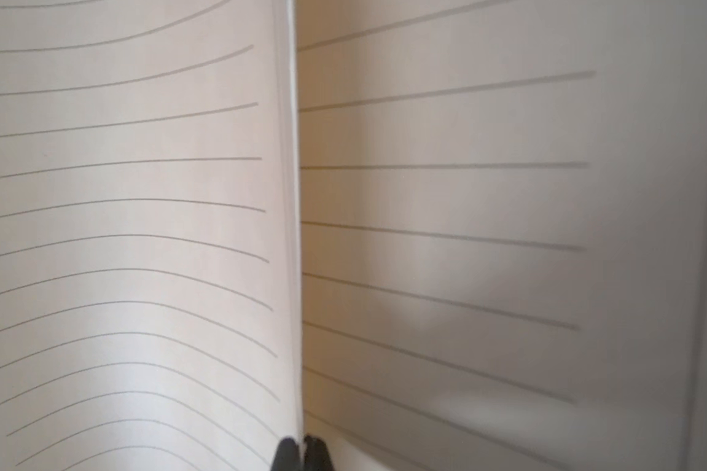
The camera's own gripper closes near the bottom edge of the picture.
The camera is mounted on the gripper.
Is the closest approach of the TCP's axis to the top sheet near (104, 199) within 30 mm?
no
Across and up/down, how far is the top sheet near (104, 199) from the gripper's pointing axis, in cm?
6.7 cm left / 3.1 cm up
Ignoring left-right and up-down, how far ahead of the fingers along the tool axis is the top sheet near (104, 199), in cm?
6.4 cm
